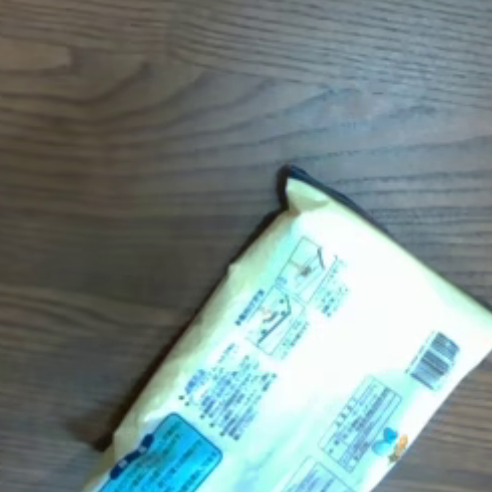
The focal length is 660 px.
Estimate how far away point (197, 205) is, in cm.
33.9
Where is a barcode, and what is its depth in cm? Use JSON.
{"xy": [440, 354], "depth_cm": 31.0}
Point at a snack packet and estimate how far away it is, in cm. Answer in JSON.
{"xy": [332, 344], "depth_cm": 31.8}
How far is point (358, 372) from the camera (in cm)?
31.4
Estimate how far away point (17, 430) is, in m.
0.342
